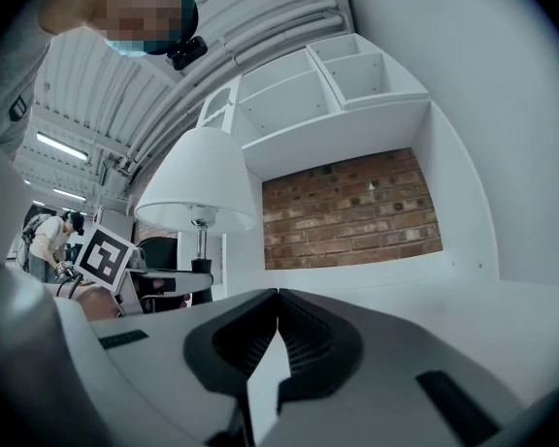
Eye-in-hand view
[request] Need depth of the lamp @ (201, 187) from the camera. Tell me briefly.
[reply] Depth: 6.2 inches.
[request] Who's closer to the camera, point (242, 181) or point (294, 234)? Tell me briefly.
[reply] Point (242, 181) is closer.
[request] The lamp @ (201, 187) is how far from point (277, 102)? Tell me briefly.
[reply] Estimated: 26.7 inches.
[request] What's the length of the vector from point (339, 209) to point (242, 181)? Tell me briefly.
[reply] Somewhere around 19.5 inches.
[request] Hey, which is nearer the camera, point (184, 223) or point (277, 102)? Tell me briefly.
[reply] Point (184, 223), I think.
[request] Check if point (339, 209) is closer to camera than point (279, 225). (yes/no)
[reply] Yes
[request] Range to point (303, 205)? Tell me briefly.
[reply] About 26.3 inches.
